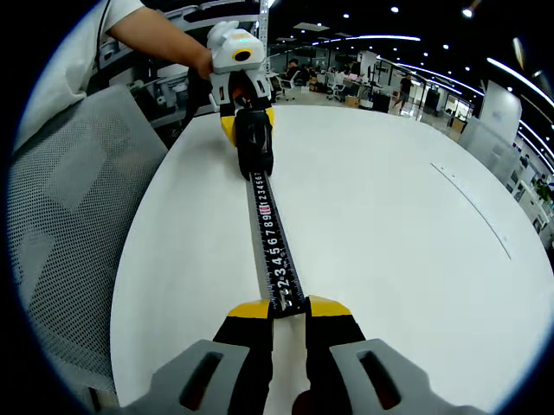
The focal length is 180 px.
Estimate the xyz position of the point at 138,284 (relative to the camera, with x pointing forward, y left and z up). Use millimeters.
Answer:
(126, 142, -71)

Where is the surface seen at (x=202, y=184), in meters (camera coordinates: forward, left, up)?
(0.234, 0.113, 0.038)

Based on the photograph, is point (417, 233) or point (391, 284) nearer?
point (391, 284)

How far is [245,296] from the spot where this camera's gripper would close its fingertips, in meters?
0.036

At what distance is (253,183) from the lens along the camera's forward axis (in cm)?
21.7

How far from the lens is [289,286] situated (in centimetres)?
12.1

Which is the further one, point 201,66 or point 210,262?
point 201,66

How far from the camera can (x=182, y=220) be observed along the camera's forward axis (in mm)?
187

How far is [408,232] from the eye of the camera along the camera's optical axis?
0.596ft

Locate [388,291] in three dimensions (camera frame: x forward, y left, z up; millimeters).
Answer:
(134, -92, -71)

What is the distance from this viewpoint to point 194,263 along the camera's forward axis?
151 millimetres

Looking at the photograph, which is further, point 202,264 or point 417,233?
point 417,233

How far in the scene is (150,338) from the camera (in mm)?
93

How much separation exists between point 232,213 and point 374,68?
5.788 m

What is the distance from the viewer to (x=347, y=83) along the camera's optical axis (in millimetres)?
3599

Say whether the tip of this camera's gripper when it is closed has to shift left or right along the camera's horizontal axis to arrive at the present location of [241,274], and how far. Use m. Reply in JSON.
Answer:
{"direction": "left", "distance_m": 0.040}

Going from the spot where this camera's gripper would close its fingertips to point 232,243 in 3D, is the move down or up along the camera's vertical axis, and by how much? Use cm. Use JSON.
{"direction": "up", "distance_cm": 3.2}

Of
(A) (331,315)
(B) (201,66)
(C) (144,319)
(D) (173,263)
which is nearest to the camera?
(A) (331,315)

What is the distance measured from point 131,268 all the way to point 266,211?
16.2cm

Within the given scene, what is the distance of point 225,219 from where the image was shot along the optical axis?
190 millimetres

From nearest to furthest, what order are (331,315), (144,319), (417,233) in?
(331,315)
(144,319)
(417,233)

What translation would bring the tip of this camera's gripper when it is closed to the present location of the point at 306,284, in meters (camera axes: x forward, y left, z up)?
(0.016, -0.014, 0.002)

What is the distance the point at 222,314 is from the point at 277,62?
18.798 ft

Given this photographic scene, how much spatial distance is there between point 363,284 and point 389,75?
608.6cm

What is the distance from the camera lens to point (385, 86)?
3725 mm

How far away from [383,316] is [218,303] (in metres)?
0.136

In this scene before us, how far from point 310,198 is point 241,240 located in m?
0.096
